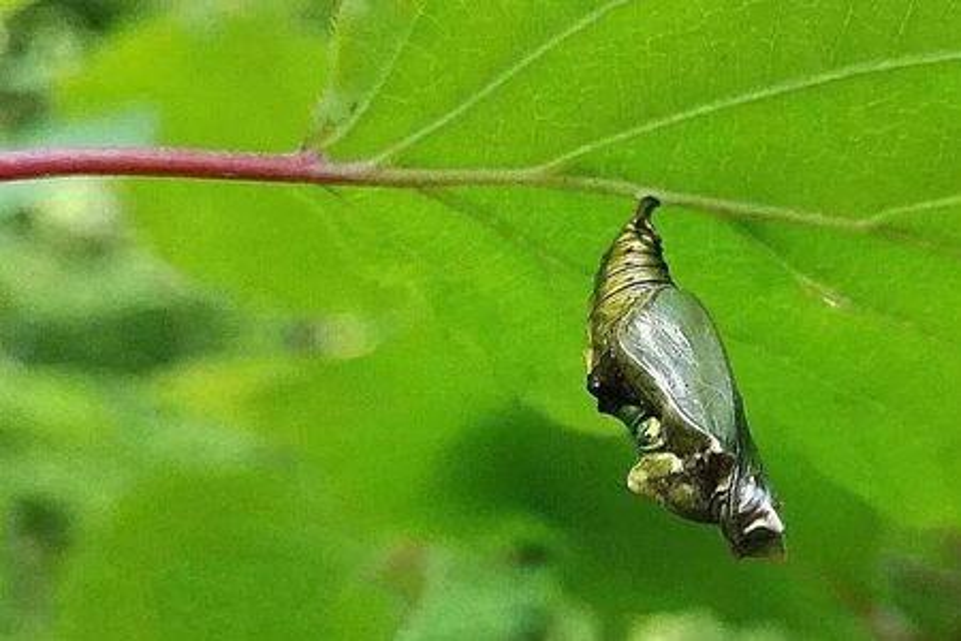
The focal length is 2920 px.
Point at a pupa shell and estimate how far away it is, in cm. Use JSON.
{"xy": [678, 396], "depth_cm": 18.0}
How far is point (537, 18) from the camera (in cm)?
18.6
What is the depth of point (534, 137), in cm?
19.3
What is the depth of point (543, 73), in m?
0.189
